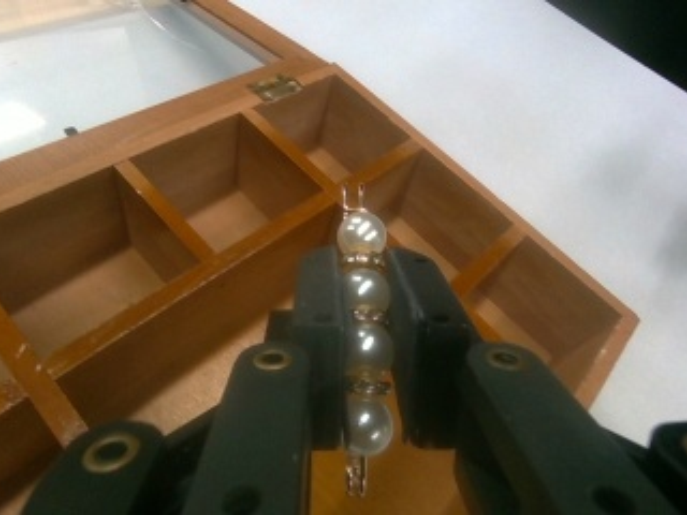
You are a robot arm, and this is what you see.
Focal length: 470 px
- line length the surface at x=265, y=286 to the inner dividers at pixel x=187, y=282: 5 cm
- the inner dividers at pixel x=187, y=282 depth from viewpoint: 16 cm
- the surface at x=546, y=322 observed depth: 24 cm
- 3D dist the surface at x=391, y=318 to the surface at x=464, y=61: 36 cm
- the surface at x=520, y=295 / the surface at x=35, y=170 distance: 22 cm
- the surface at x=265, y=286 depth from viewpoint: 20 cm
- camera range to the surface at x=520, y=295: 24 cm
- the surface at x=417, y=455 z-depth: 19 cm
